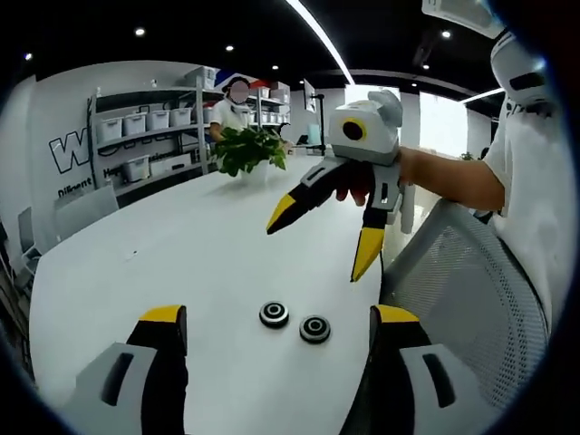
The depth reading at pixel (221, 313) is 0.274 m.
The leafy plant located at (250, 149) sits 0.817 m from the camera.
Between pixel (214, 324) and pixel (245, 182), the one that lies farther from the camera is pixel (245, 182).
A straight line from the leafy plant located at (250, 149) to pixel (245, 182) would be 0.178 m long.
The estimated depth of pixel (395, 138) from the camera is 0.167 m.
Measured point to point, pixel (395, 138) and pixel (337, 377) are 0.287 m apart.
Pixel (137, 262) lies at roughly 0.381 m from the camera.
